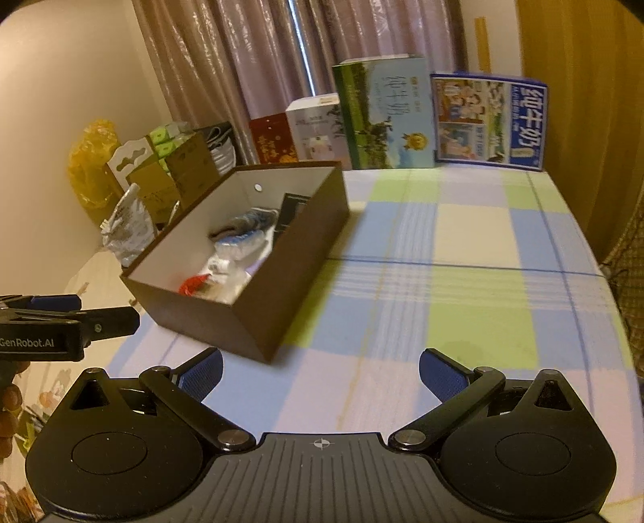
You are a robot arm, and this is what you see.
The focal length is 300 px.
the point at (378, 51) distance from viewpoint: 1142 millimetres
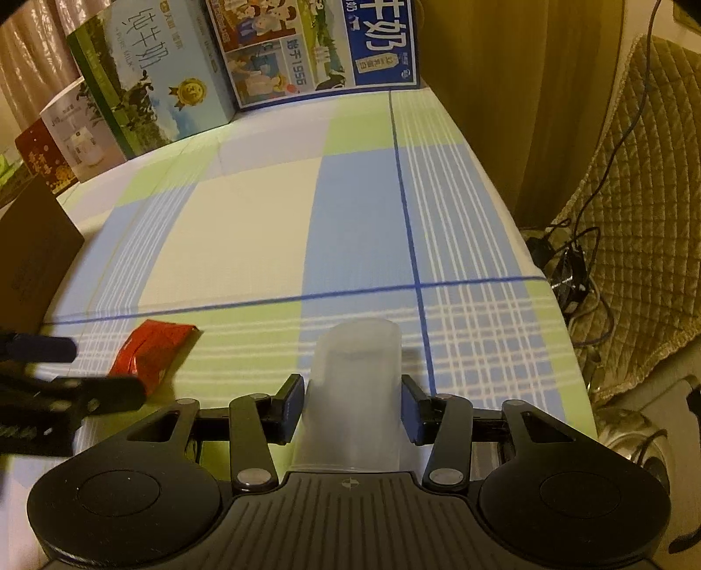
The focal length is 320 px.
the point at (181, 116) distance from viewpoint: 388 millimetres
